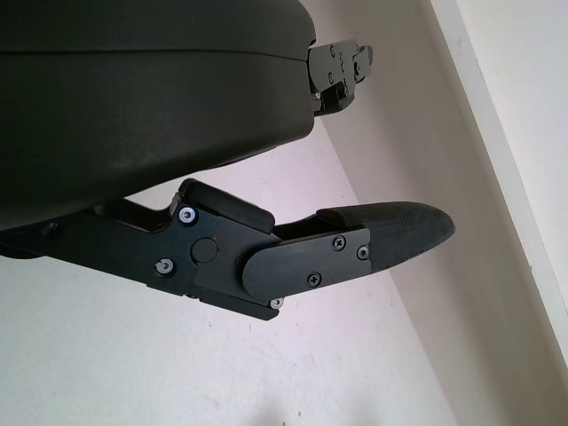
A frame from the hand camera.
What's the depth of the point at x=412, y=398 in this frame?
The point at x=412, y=398 sits about 0.451 meters away.
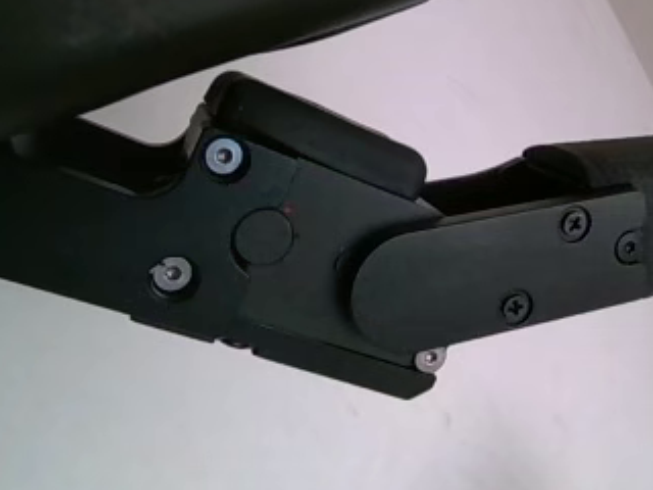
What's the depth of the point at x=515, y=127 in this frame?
The point at x=515, y=127 sits about 0.363 meters away.
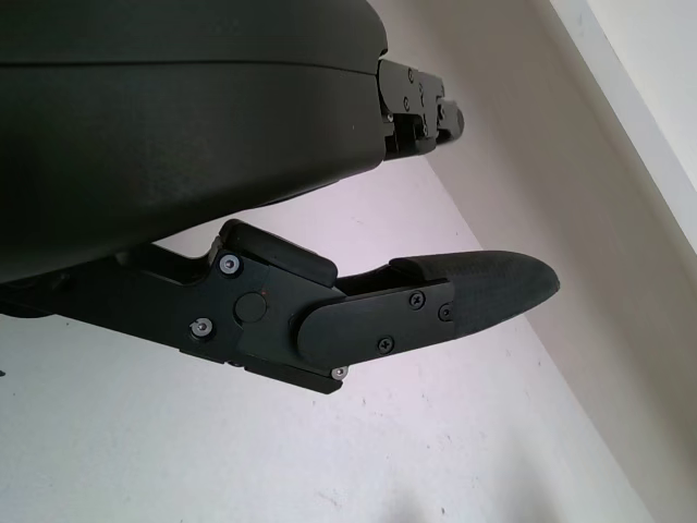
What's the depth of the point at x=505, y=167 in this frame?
The point at x=505, y=167 sits about 0.630 meters away.
